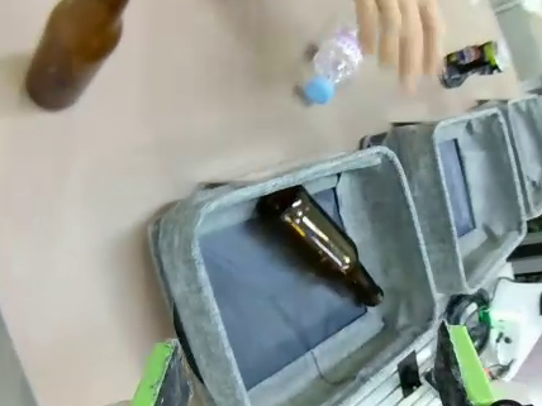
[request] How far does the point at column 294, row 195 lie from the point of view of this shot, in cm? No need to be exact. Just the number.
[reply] 45
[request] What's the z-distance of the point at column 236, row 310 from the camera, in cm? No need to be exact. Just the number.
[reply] 44
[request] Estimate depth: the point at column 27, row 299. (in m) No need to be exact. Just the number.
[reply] 0.33
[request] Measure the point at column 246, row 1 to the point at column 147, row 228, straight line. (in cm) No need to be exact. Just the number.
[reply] 30
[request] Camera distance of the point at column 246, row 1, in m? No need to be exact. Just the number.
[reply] 0.52
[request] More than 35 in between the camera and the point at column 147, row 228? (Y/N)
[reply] N
